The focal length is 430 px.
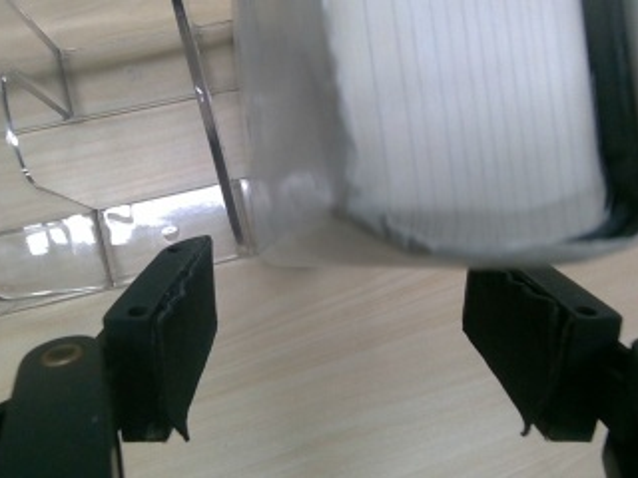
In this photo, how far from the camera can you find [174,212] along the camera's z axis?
0.815 ft

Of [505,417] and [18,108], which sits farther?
[505,417]

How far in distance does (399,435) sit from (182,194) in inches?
7.70

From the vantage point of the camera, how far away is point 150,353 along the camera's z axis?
0.067m

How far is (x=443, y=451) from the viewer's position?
269 millimetres

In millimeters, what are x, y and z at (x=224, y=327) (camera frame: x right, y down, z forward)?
(-56, 52, 251)

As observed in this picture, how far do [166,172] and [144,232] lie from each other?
3.7 cm

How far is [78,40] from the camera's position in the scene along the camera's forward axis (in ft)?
0.793

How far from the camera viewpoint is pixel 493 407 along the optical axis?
0.276 meters

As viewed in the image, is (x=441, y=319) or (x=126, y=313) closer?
(x=126, y=313)

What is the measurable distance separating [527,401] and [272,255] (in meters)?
0.176

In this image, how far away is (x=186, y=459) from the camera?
244 mm

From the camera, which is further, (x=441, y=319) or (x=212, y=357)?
(x=441, y=319)

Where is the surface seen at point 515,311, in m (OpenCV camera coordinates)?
(0.038, 0.014, 0.086)

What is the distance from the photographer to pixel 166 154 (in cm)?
24.9

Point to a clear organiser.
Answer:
[78, 200]

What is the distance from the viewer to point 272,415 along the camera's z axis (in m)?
0.253

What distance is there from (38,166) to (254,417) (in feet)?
0.625
